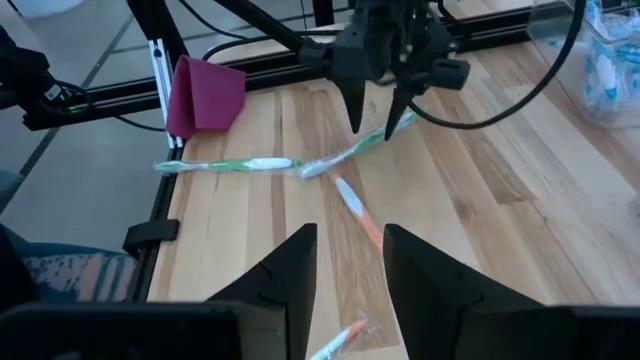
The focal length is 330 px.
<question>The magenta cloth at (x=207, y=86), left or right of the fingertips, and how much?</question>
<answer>16.6 centimeters left.</answer>
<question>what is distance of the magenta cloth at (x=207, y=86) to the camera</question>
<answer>44.5 centimeters.</answer>
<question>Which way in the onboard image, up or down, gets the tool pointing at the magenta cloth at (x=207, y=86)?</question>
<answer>Up.</answer>
